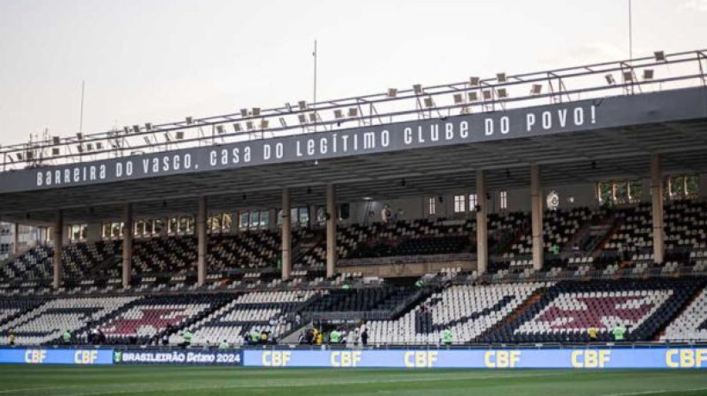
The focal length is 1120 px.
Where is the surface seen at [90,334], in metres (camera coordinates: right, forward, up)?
(-14.14, 60.50, -7.34)

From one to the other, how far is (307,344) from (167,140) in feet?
48.3

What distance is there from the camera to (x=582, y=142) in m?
49.9

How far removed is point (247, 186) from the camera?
212ft

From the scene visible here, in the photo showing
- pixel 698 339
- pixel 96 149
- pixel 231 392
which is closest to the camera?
pixel 231 392

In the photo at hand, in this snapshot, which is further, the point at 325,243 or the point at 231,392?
the point at 325,243

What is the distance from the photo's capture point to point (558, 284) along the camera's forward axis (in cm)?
5397

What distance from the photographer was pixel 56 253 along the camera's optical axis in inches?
2948

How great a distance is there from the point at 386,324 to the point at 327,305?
16.2 ft

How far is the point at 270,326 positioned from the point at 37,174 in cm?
1610

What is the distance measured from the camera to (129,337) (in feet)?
193

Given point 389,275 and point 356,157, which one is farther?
point 389,275

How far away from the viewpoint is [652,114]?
43.3m

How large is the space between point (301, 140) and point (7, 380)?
76.0 ft

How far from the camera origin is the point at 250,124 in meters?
56.6

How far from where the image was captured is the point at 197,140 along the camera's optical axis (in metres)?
57.1

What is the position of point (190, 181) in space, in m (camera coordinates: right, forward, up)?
(-9.04, 62.47, 0.91)

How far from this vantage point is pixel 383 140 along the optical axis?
50.5 m

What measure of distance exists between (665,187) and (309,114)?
2055 centimetres

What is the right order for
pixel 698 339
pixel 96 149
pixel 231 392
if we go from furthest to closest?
pixel 96 149 → pixel 698 339 → pixel 231 392

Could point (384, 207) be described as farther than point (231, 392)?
Yes

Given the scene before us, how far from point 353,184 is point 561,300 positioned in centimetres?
1649

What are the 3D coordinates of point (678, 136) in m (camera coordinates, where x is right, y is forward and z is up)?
(14.00, 48.31, 2.63)
